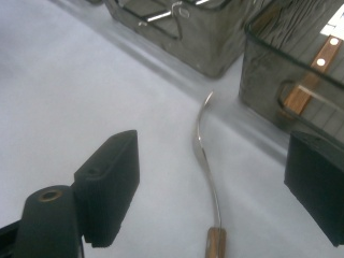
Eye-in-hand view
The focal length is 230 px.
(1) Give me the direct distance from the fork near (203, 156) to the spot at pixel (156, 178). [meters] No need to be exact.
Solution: They're about 0.04 meters apart.
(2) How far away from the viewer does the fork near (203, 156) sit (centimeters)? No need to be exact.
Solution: I'd say 19 centimeters.
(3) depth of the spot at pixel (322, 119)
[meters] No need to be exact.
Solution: Close to 0.18 meters.
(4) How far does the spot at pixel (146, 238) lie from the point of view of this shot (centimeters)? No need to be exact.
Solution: The spot at pixel (146, 238) sits about 17 centimeters away.
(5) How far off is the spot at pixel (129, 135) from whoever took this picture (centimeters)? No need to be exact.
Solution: About 9 centimeters from the camera.
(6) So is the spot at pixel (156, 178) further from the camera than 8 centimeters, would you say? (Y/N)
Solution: Y
